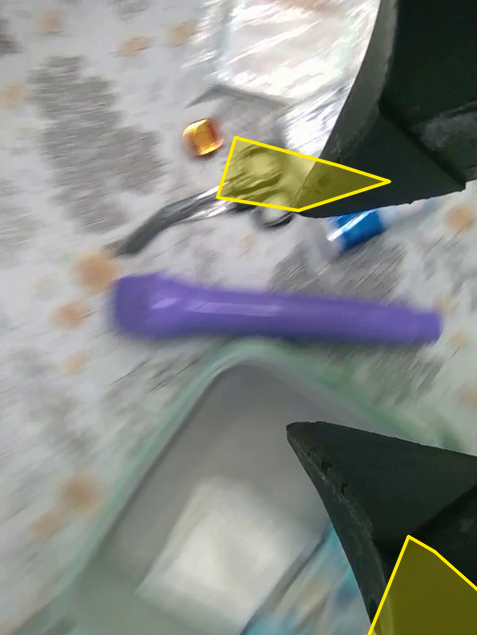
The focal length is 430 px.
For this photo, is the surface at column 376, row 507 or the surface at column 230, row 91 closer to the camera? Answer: The surface at column 376, row 507 is nearer.
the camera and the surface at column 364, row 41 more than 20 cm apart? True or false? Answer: True.
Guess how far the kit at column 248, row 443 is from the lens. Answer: It's roughly 33.5 cm from the lens.
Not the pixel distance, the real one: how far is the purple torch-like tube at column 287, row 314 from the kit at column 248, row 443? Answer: They're about 11.2 cm apart.
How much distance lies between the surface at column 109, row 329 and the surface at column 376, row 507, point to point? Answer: Roughly 27.9 cm.
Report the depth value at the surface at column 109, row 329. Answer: That's 33.0 cm.
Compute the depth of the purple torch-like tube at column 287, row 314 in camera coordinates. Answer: The camera is 29.3 cm from the purple torch-like tube at column 287, row 314.
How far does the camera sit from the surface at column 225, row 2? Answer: The camera is 30.6 cm from the surface at column 225, row 2.
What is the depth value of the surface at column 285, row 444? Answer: Close to 33.4 cm.
